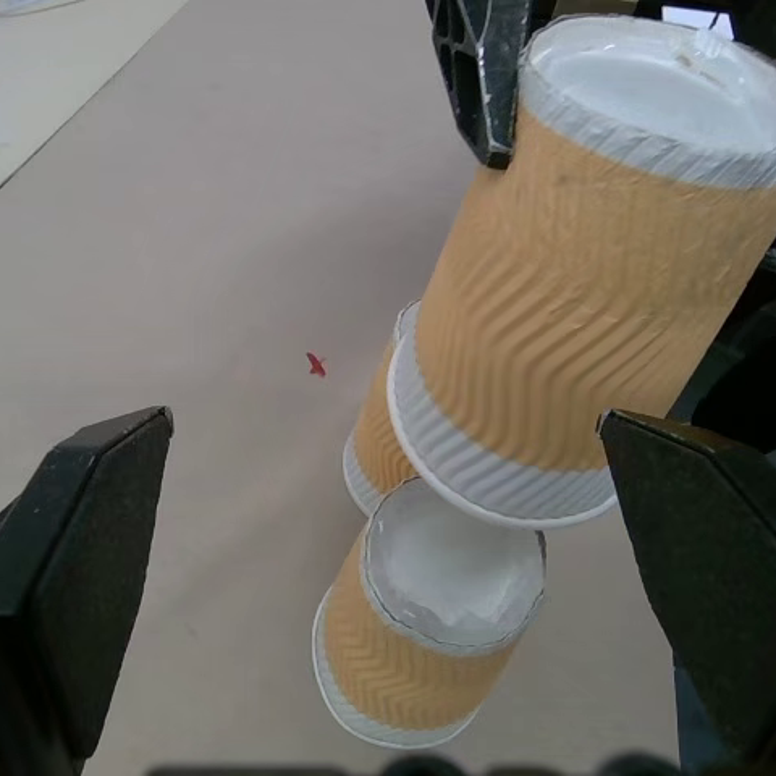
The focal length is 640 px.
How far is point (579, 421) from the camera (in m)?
0.123
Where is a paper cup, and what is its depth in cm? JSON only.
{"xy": [595, 265], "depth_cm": 10.3}
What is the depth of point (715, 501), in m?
0.074
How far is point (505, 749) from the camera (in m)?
0.209
